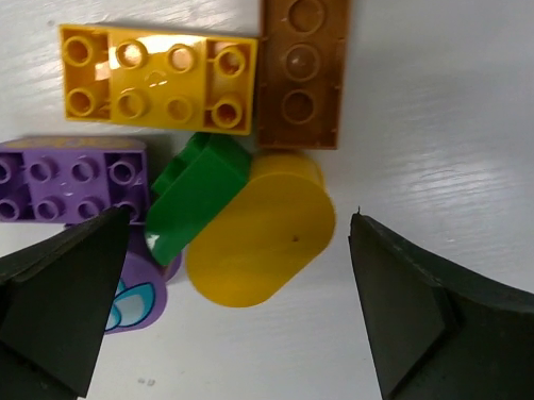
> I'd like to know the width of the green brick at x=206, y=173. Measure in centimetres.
2.6 centimetres.
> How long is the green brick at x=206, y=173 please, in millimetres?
49 millimetres.
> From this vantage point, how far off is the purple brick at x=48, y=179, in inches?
6.1 inches.
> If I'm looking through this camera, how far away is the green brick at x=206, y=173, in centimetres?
14.4 centimetres.
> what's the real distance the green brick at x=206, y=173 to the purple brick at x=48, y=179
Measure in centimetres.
6.2 centimetres.
